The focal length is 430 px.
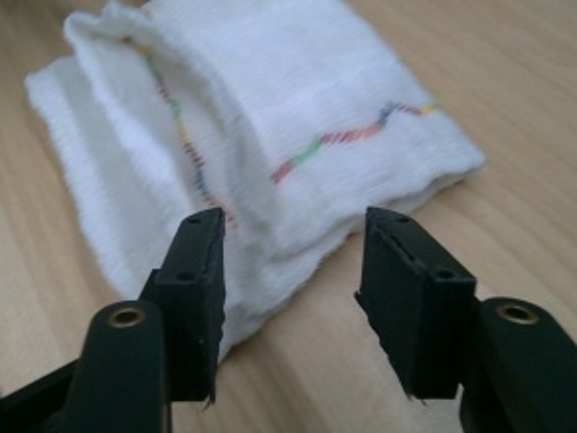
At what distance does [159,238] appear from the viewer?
0.131 m

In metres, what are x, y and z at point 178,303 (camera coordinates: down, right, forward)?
(0.014, -0.018, 0.070)

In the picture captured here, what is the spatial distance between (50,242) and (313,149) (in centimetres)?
10.2

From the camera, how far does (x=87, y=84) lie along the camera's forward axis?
173 mm

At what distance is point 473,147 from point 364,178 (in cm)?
5.5

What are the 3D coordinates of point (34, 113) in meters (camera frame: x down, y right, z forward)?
(-0.045, -0.112, 0.180)

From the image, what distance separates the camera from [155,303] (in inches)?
2.79

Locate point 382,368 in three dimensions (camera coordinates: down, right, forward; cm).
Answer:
(4.9, 3.0, 14.0)

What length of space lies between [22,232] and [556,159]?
0.223m

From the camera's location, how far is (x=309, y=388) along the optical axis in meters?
0.134

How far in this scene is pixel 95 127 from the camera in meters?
0.164

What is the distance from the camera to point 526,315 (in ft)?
0.231

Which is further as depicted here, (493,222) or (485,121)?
(485,121)

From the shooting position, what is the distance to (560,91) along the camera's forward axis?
22.3cm

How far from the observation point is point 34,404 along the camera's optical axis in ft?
0.195

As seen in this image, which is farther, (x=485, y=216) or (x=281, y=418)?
(x=485, y=216)

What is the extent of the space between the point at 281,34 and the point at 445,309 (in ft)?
0.494

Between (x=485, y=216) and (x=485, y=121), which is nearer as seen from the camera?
(x=485, y=216)

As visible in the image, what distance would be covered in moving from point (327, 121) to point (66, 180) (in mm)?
105

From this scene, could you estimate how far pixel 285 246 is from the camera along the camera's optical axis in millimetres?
147

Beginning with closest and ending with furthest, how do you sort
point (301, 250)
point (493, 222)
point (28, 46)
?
point (301, 250) → point (493, 222) → point (28, 46)

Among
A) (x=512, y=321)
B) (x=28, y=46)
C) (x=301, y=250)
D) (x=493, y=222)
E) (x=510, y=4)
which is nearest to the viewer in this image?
(x=512, y=321)
